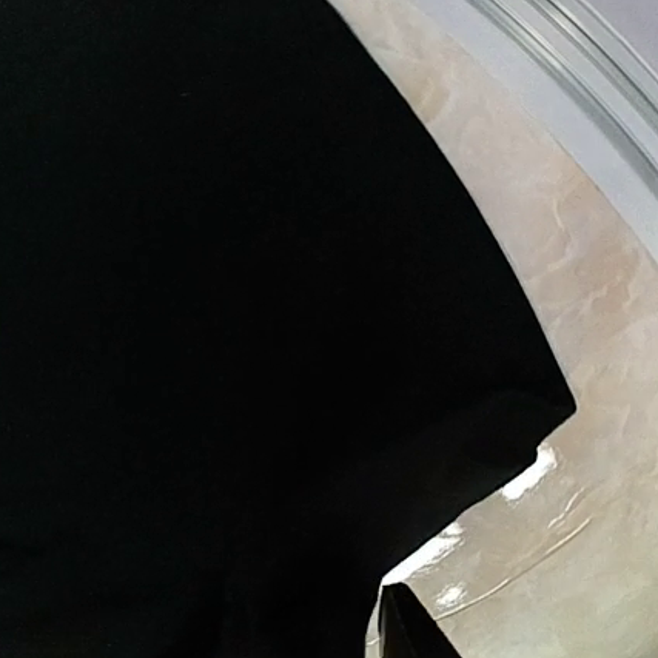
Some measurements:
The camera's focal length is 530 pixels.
Query: Give the along-axis distance from the fingertip plane to the garment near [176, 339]. I need it in inches. No need to be exact. Format: JSON
Result: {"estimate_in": 3}
Query: In its own camera frame, must the tool tip rise or drop to point straight at the garment? Format: JSON
Result: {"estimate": "up"}
Query: Do I correct left or right to get aligned with the garment? Format: JSON
Result: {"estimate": "left"}
